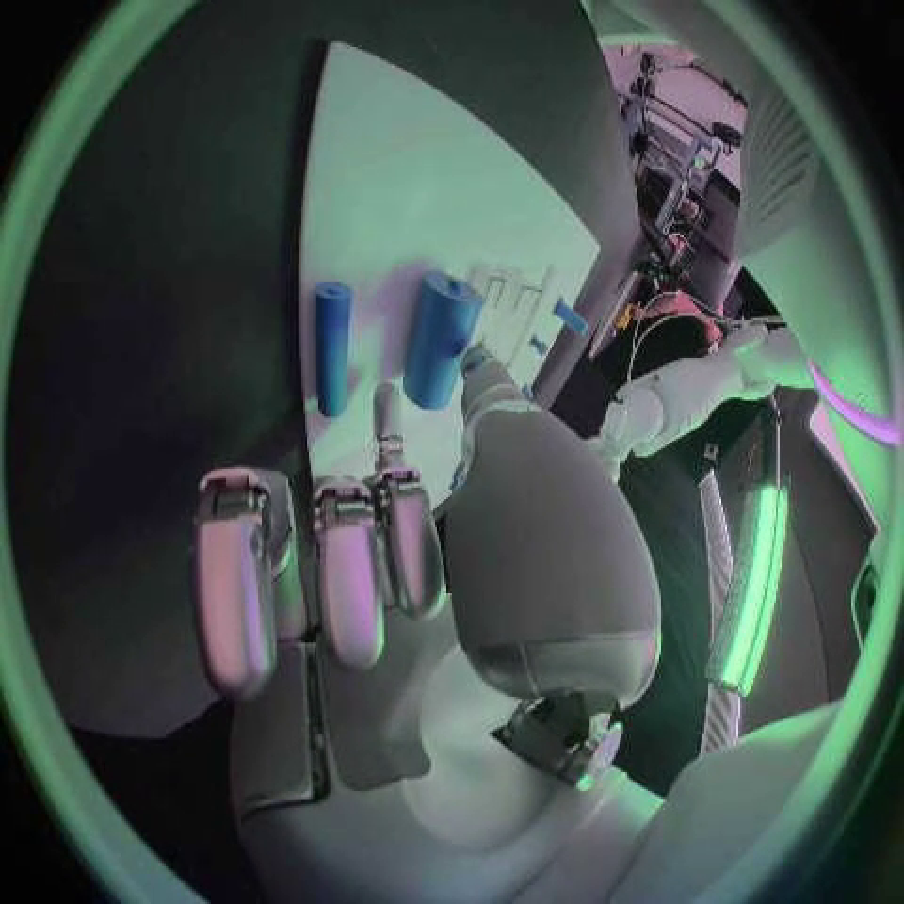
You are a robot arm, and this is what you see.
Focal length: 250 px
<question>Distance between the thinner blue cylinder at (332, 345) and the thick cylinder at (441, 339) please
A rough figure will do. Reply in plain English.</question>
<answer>Close to 5 cm.</answer>
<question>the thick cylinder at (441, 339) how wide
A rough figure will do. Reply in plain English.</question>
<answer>Probably around 3 cm.</answer>
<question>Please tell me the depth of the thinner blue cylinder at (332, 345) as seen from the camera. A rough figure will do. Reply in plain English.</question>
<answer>It's about 10 cm away.</answer>
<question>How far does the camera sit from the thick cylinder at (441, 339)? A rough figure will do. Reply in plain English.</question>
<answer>The thick cylinder at (441, 339) sits about 12 cm away.</answer>
